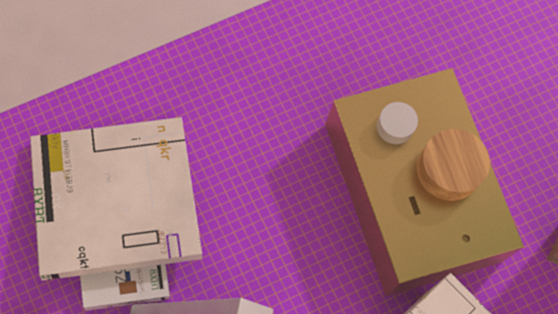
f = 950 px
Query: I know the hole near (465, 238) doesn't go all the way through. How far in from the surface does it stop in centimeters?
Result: 0.4
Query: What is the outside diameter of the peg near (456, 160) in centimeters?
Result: 4.9
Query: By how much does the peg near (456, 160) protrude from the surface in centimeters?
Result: 2.2
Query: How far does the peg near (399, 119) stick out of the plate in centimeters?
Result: 1.5
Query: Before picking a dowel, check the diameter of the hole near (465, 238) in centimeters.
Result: 0.6
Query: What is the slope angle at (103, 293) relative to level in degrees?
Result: 0
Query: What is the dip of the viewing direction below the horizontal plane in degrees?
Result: 70
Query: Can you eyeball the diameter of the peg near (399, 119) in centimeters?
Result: 2.8
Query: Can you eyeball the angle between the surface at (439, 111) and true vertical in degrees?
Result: 90
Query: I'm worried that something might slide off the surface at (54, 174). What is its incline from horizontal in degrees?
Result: 10
